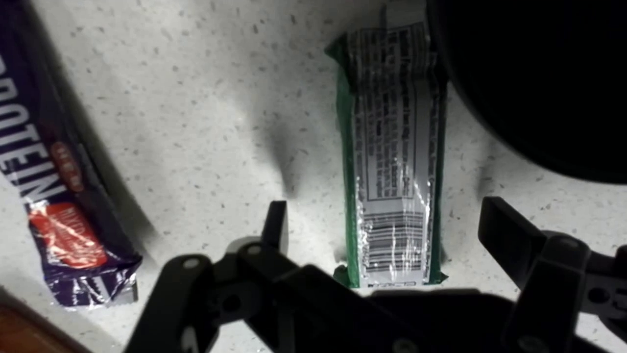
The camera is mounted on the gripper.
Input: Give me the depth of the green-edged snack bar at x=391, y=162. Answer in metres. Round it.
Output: 0.14 metres.
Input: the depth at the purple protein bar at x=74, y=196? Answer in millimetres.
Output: 151 millimetres.
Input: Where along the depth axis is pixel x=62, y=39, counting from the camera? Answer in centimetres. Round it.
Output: 15 centimetres.
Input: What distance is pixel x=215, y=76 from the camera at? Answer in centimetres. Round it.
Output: 15 centimetres.
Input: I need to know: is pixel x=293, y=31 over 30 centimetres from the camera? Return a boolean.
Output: False
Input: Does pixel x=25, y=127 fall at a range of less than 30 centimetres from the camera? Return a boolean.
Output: True
